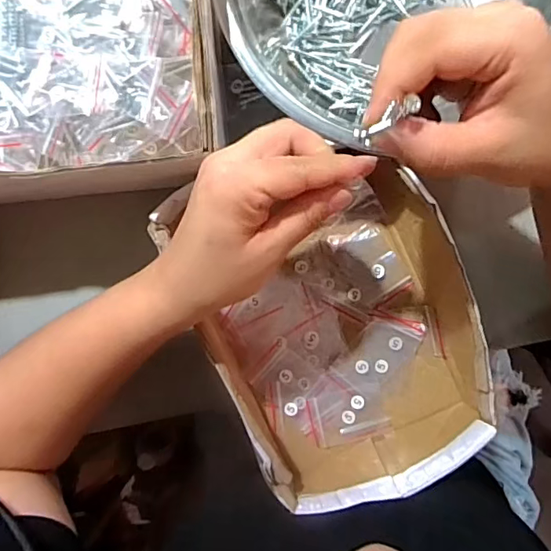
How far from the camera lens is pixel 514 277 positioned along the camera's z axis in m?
0.384

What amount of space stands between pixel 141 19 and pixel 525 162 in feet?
0.810

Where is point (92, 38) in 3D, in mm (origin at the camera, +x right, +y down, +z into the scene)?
(-118, -152, 322)

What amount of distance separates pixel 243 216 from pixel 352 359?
0.584 ft

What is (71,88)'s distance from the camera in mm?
325

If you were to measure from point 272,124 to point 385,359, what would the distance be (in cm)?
20.5

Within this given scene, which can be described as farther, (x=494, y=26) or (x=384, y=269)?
(x=384, y=269)

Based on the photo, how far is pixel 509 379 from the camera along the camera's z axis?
1.911 feet

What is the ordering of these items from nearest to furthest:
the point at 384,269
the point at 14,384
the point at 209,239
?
the point at 209,239 → the point at 14,384 → the point at 384,269

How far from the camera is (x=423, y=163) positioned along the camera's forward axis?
223 mm

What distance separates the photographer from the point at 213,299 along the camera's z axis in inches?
10.68

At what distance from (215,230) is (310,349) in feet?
0.526

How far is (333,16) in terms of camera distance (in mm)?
371

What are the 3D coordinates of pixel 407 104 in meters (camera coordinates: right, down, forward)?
(0.056, -0.072, 0.212)

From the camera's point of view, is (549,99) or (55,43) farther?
(55,43)

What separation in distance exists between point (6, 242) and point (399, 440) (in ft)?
1.110

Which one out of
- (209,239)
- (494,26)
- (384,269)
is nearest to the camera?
(494,26)

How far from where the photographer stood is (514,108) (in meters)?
0.215

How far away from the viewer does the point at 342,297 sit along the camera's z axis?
384 mm

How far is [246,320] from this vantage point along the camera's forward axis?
38.0 centimetres

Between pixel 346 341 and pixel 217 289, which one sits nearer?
pixel 217 289

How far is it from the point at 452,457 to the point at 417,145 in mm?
213

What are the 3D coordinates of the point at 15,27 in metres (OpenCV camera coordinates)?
(-0.173, -0.165, 0.332)
